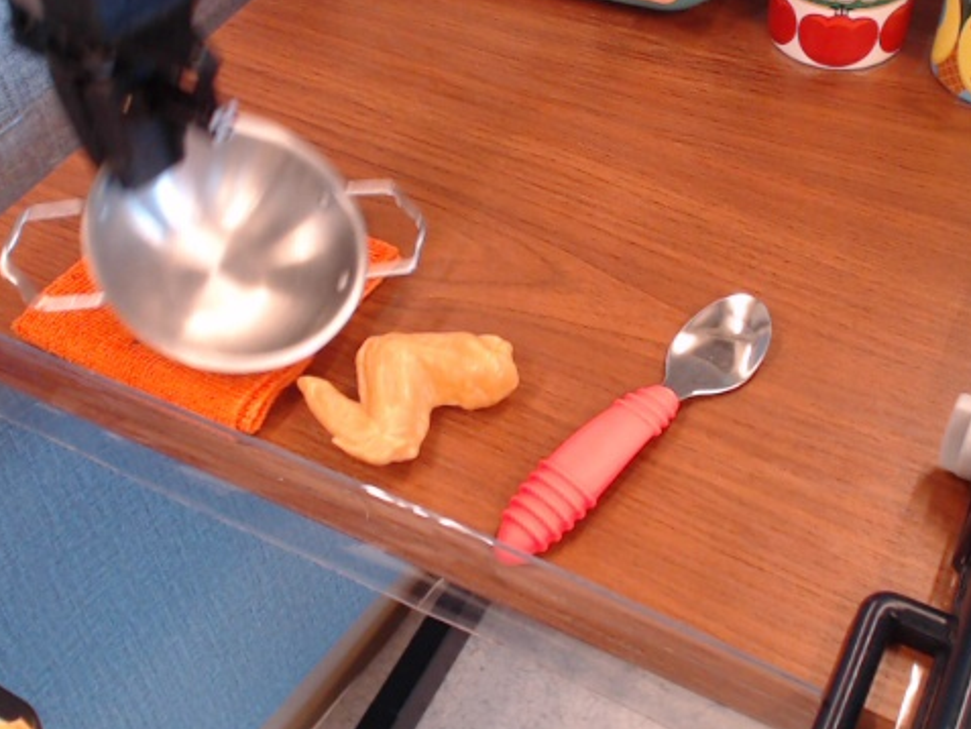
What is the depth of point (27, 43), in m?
0.43
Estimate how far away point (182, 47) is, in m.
0.39
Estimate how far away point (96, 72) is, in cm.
41.7
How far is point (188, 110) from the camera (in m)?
0.40
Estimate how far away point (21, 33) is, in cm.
43.2
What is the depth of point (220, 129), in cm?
39.7
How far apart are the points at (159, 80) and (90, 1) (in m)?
0.03
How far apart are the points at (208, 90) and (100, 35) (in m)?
0.04
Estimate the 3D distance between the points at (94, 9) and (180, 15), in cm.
2.7
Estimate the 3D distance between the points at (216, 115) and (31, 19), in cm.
9.3
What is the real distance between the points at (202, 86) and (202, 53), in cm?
1.1
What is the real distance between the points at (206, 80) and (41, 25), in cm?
8.5
